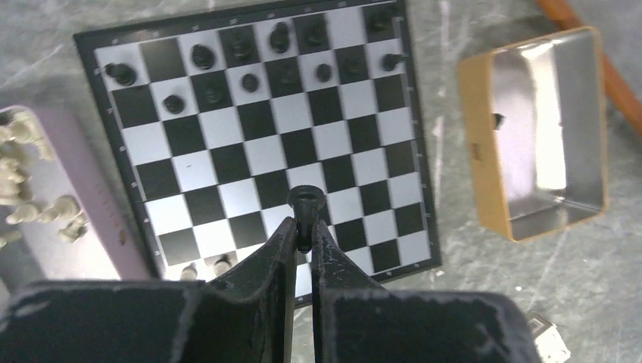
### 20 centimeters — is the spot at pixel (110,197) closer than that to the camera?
no

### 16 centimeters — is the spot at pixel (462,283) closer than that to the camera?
no

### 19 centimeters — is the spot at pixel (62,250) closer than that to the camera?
no

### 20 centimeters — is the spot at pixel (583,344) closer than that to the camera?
no

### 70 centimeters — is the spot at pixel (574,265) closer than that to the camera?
yes

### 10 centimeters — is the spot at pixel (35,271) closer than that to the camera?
no

